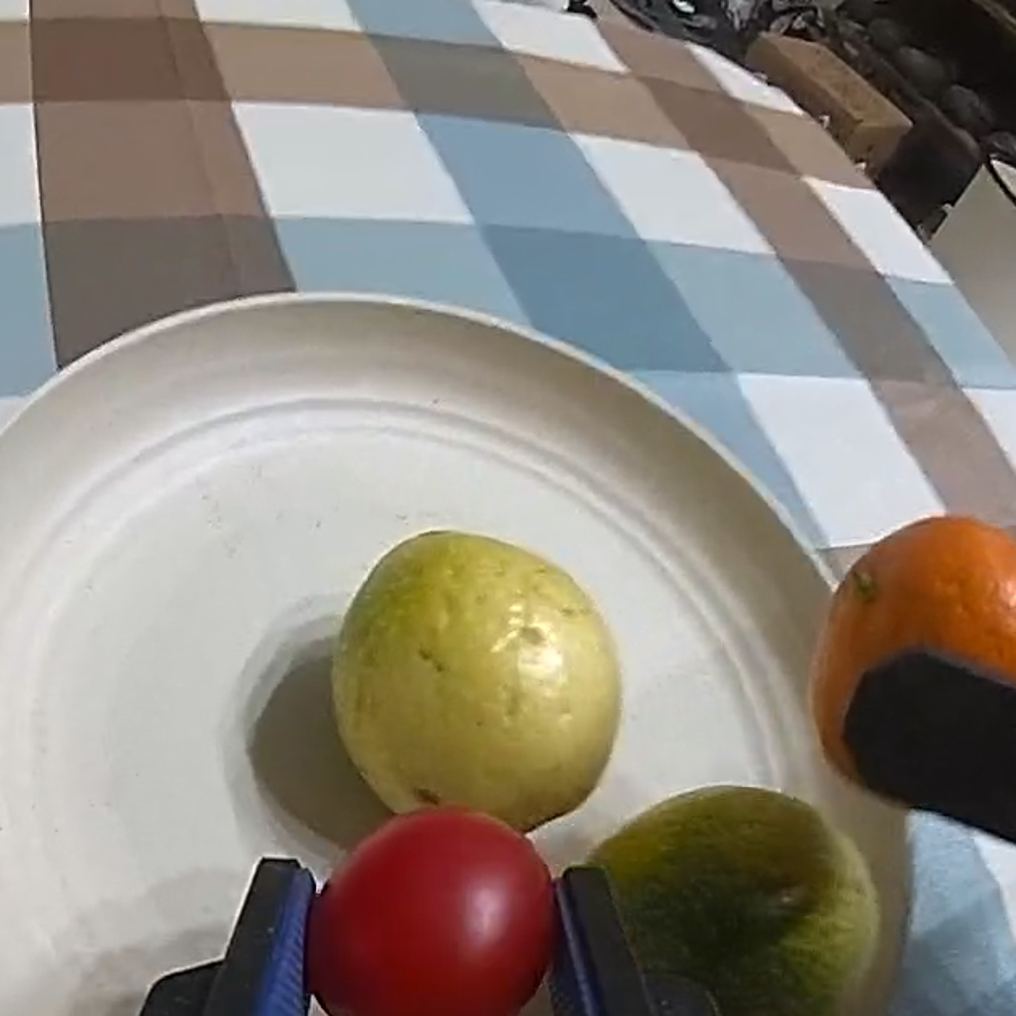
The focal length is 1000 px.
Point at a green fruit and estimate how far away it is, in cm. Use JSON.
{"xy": [471, 663], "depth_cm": 14.8}
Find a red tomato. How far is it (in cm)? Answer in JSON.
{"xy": [436, 924], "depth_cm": 10.9}
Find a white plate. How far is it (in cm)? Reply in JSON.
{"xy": [104, 692], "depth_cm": 17.2}
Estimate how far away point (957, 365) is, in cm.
35.3
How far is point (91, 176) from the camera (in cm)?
24.8
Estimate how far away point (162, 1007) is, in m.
0.10
